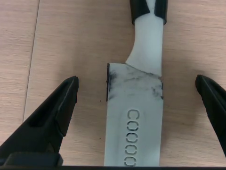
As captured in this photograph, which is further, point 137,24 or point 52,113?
point 137,24

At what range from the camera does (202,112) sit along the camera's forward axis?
131 mm

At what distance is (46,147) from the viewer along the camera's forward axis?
2.98 inches

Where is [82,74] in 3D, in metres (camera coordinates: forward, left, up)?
(0.147, 0.028, 0.010)

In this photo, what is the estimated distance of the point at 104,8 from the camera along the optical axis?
0.150m

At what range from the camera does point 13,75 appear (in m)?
0.153

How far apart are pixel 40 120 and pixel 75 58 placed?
0.079 m

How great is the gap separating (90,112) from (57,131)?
5.6 centimetres

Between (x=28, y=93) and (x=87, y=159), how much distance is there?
0.267 feet

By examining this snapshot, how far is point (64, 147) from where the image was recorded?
0.469 feet

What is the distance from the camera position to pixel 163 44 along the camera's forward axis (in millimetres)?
140

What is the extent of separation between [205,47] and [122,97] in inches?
3.70

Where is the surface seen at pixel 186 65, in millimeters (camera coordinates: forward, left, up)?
(137, -68, 19)

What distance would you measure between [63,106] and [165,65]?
0.308ft

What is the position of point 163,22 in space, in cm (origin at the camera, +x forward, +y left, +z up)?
(12.7, -4.3, 5.3)

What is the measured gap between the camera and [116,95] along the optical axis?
11.7cm

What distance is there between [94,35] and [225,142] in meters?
0.133

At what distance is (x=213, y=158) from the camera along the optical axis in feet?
0.428

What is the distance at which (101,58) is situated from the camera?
0.147 m

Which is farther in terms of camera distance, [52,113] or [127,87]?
[127,87]

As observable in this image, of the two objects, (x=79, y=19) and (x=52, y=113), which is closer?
(x=52, y=113)
